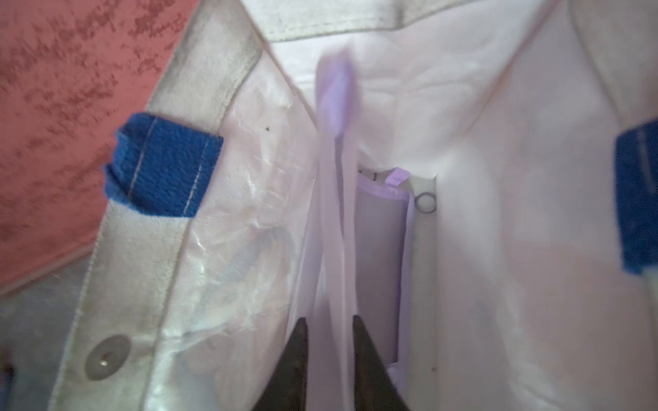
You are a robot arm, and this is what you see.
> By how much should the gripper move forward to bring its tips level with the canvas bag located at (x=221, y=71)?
Roughly 5.4 centimeters.
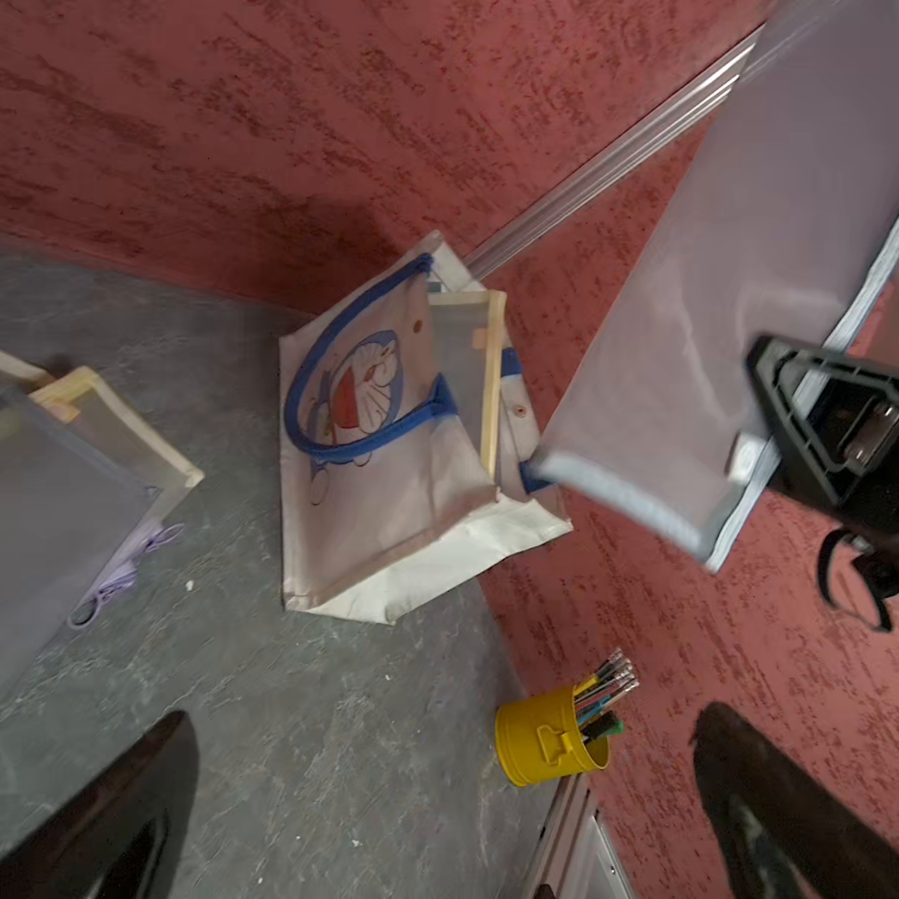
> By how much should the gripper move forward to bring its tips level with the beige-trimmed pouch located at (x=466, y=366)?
Roughly 43.5 centimeters.
